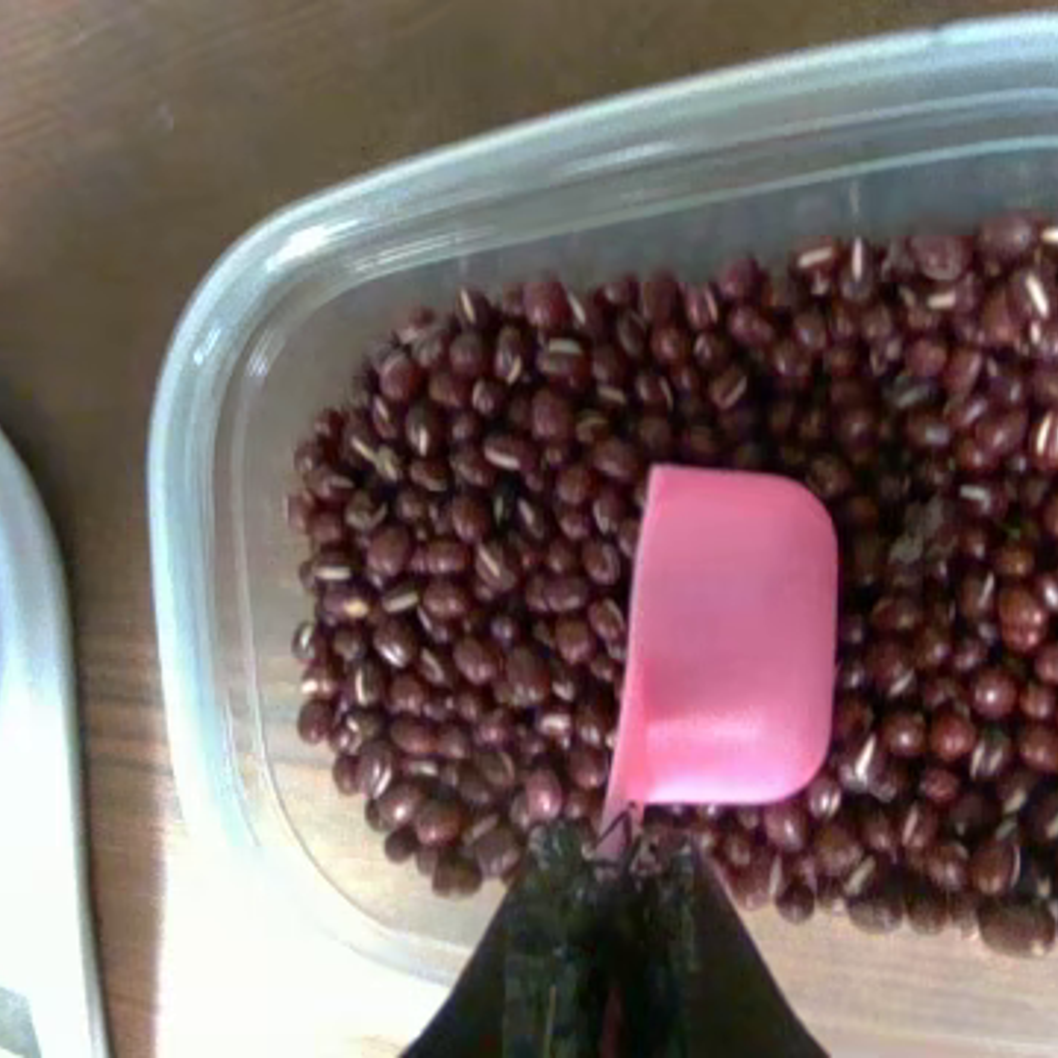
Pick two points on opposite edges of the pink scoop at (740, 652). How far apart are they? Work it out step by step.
Actual span ≈ 2.7 cm
Edge pixels: (631, 640), (833, 663)
Apparent span = √((833 − 631)² + (663 − 640)²) = 203 px
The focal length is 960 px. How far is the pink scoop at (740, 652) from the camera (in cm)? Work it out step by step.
Depth = focal length × actual span ÷ apparent span = 960 × 2.7 ÷ 203 = 12.8 cm
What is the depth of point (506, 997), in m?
0.062
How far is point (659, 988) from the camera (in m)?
0.063
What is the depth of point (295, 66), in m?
0.226
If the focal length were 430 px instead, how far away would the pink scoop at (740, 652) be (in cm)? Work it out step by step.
Depth = focal length × actual span ÷ apparent span = 430 × 2.7 ÷ 203 = 5.7 cm
